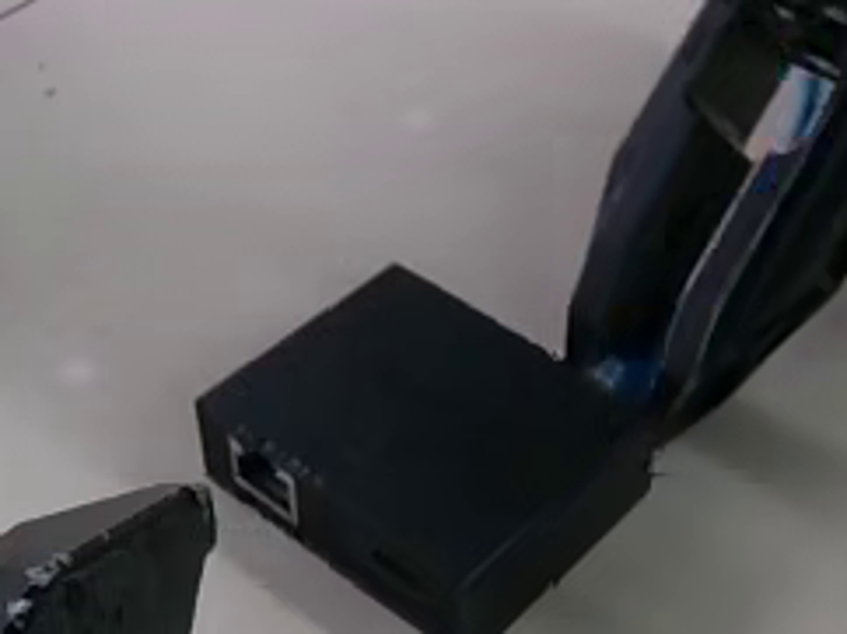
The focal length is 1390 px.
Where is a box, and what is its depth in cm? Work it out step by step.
Location: (432, 457)
Edge pixels: (282, 343), (580, 558)
Size in pixels = sqrt((580 - 282)**2 + (558 - 343)**2) = 367 px
Physical size ~ 5.7 cm
Distance from the camera = focal length * physical size / size in pixels = 1390 * 5.7 / 367 = 21.6 cm
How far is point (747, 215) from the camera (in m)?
0.21
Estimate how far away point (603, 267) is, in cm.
22.5
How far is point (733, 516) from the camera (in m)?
0.21
